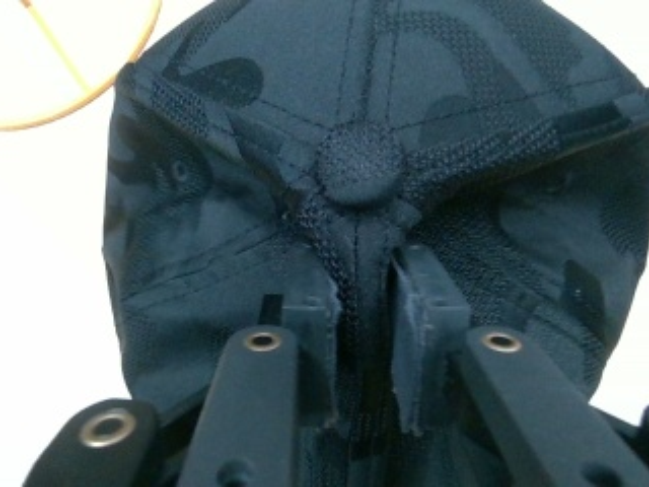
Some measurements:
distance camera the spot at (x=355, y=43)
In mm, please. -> 107 mm
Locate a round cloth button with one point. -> (x=357, y=165)
